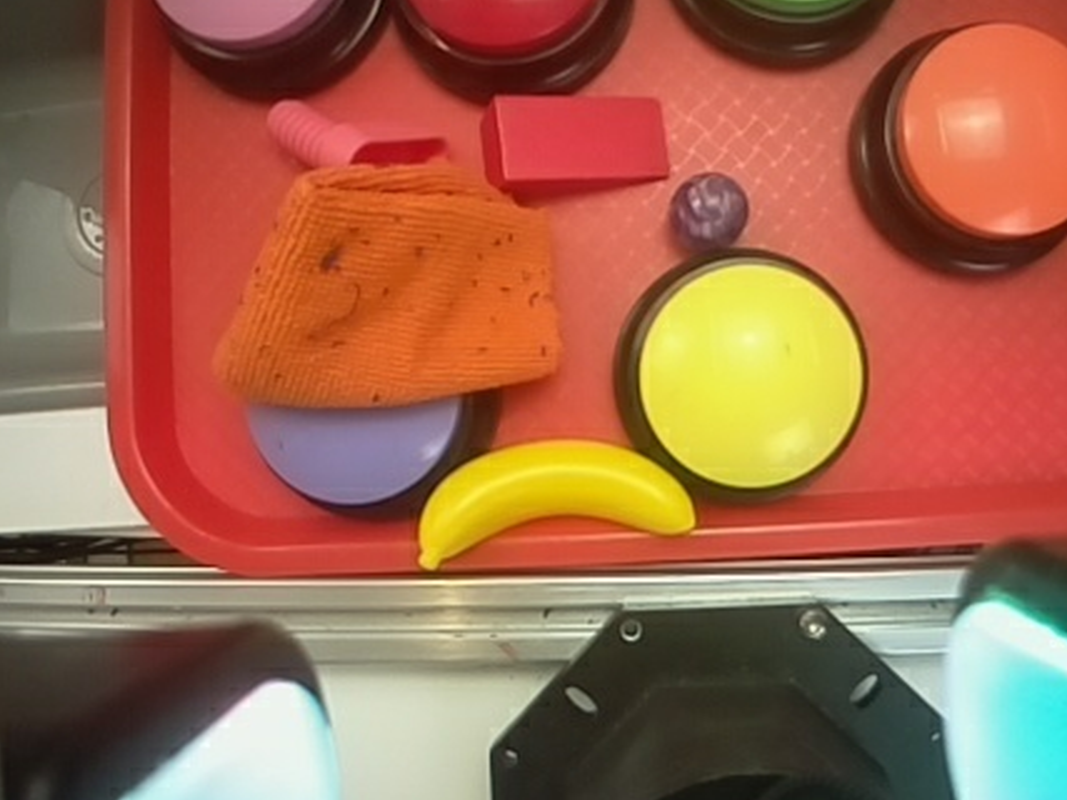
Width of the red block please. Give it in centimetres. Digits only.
3.2
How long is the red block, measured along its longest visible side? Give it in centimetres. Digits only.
6.3
